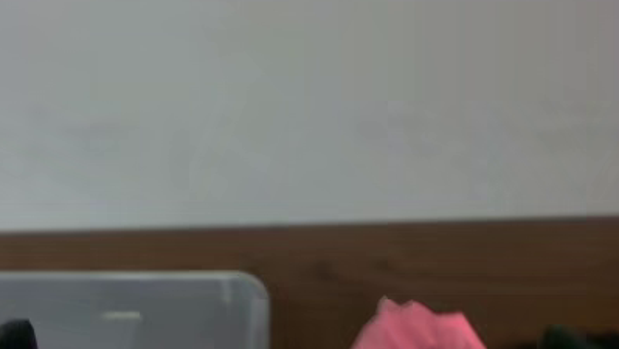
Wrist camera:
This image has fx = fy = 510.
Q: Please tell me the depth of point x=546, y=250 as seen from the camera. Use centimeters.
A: Roughly 63.6 centimetres
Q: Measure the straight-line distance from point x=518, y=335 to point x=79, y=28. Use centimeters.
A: Roughly 53.6 centimetres
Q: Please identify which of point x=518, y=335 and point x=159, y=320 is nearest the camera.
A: Point x=159, y=320
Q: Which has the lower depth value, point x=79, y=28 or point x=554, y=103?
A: Point x=79, y=28
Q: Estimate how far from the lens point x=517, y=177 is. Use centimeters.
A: Roughly 64.1 centimetres
